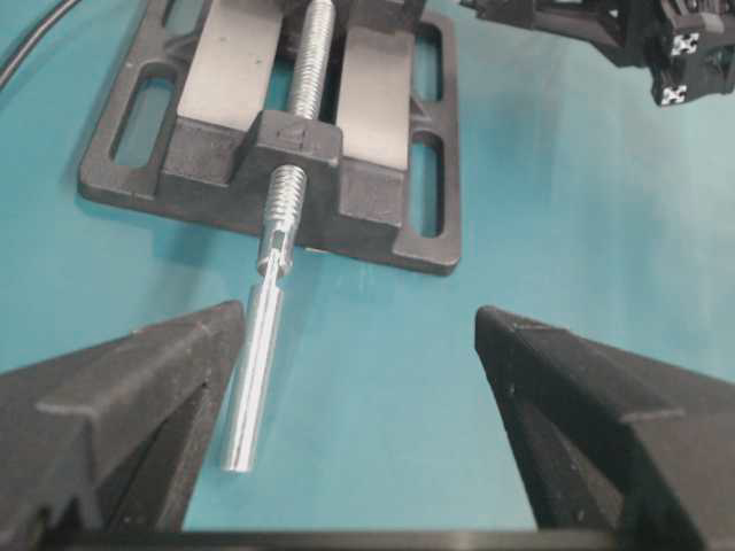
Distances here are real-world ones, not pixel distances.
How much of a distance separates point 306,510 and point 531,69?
30.0 cm

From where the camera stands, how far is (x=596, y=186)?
389 millimetres

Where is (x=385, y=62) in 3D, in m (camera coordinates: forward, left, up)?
(0.357, -0.015, 0.102)

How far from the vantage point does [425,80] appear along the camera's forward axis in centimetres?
40.5

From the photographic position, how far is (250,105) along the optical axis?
313mm

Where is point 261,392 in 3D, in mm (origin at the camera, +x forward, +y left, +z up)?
(228, 29, -38)

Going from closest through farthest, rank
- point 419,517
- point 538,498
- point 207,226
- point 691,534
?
point 691,534 < point 538,498 < point 419,517 < point 207,226

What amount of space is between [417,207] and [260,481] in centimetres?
15.3

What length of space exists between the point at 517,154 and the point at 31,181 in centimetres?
23.7

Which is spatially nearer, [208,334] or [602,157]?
[208,334]

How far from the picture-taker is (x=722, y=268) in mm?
378

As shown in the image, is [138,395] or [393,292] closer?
[138,395]

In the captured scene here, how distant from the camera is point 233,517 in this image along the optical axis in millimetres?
243

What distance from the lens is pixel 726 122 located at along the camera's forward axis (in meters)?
0.458

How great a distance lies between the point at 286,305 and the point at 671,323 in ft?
0.607

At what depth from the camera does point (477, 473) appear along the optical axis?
27.5cm

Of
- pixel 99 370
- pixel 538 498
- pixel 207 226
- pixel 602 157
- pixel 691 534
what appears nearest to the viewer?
pixel 691 534

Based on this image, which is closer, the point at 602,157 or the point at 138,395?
the point at 138,395

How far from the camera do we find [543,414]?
0.128 m

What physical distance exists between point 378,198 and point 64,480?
23.0 cm

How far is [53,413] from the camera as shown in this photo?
0.090 metres

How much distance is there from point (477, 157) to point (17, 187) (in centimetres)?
21.7

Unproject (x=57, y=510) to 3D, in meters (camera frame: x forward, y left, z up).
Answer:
(0.086, 0.035, -0.028)
